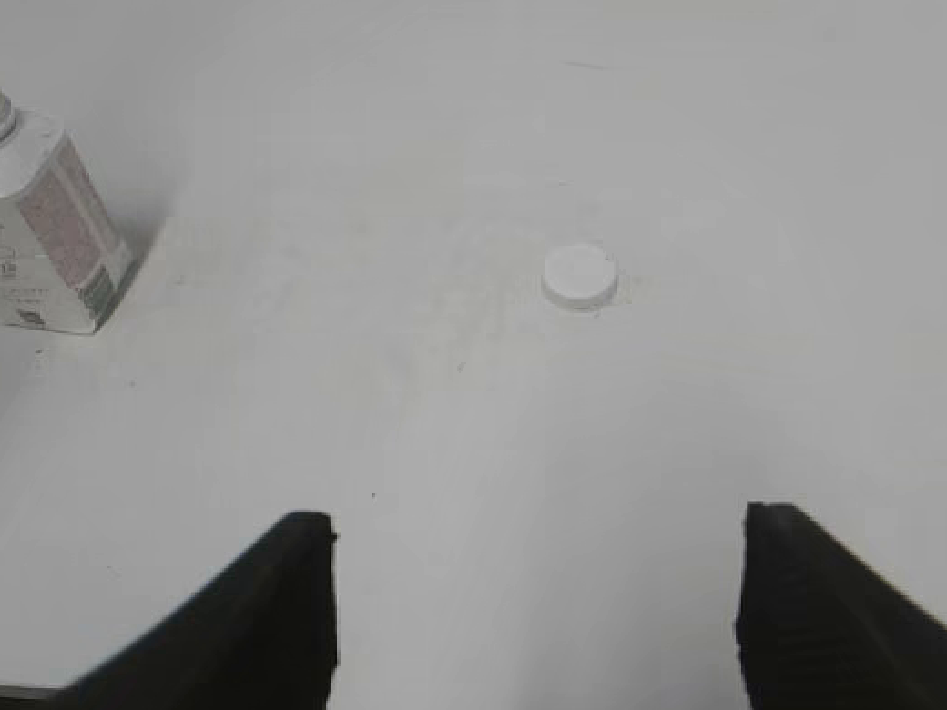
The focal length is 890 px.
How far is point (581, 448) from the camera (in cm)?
41.5
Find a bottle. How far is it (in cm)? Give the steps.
Pixel: (44, 252)
Opposite edges: (47, 115), (47, 328)
Apparent size = 328 - 115 = 213 px
True size: about 10.5 cm
Distance = focal length * true size / apparent size = 890 * 10.5 / 213 = 43.9 cm
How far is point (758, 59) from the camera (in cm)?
59.2
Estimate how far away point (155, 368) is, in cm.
44.7
